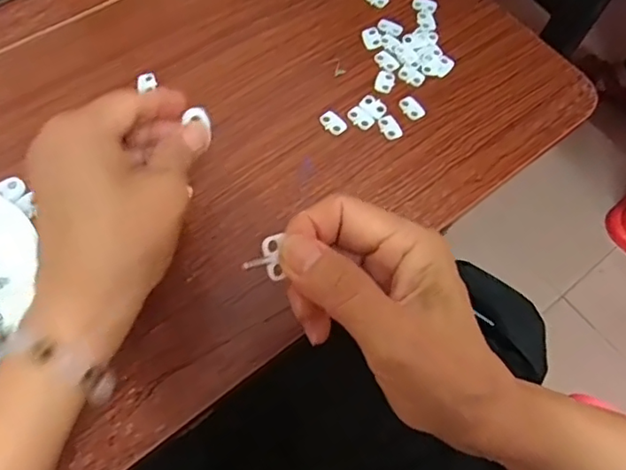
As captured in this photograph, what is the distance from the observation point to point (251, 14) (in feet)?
1.420

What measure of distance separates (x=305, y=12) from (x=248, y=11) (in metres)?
0.044

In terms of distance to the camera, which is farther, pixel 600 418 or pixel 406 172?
pixel 406 172

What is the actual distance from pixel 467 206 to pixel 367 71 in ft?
0.412

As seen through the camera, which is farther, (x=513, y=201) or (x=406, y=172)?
(x=513, y=201)

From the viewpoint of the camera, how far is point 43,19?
1.383ft

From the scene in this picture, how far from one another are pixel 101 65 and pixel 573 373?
34.18 inches

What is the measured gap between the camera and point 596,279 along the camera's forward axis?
37.85 inches

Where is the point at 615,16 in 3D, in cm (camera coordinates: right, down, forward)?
(68.1, -49.2, 130.8)

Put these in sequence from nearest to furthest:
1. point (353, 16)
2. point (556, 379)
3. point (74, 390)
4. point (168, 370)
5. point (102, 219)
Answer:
1. point (74, 390)
2. point (102, 219)
3. point (168, 370)
4. point (353, 16)
5. point (556, 379)

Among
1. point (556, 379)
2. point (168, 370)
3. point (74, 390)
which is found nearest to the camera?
point (74, 390)

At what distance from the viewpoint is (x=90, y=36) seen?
420 millimetres

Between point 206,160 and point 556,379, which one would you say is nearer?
point 206,160

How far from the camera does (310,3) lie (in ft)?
1.468

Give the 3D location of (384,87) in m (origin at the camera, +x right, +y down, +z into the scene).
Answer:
(0.051, -0.106, 0.414)

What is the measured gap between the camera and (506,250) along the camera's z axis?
3.157 ft

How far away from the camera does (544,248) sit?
3.148 ft

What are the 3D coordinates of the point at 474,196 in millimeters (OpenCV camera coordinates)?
(107, -26, 385)

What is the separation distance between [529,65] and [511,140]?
0.231ft

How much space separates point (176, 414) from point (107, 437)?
0.120 ft

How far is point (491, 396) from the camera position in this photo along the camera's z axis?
0.789 feet

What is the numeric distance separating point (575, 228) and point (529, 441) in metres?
0.824

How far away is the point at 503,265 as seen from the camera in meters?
0.964
